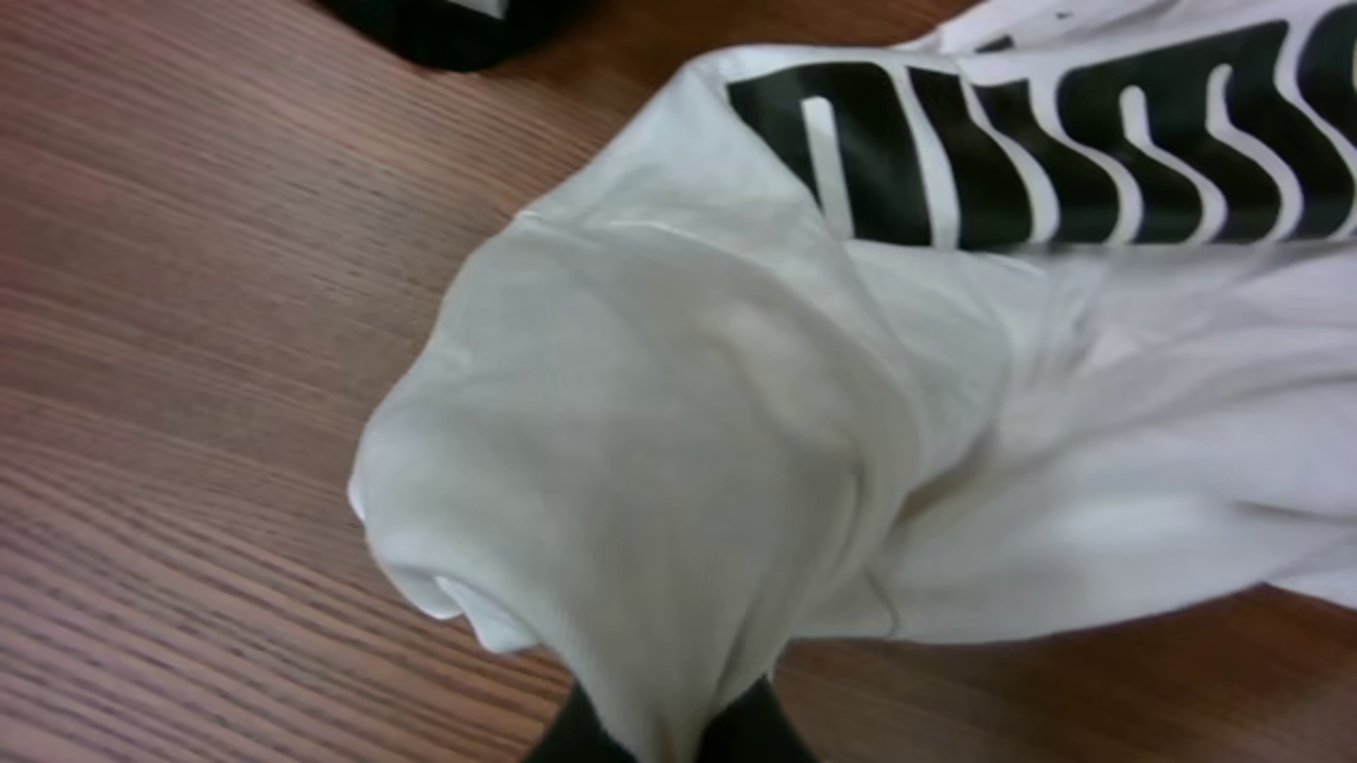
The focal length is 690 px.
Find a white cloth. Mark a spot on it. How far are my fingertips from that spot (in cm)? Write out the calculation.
Where the fingertips would meet: at (672, 627), depth ≈ 9.5 cm
White cloth: at (1082, 414), depth ≈ 21.4 cm
Forward = object depth − fingertip depth = 21.4 − 9.5 = 11.9 cm
Right of the fingertips ≈ 12.7 cm
Down from the fingertips ≈ -2.4 cm
Distance = √(forward² + right² + down²) = √(11.9² + 12.7² + (-2.4)²) = 17.6 cm
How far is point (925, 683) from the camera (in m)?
0.237
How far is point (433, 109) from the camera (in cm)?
21.4
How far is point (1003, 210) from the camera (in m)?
0.196
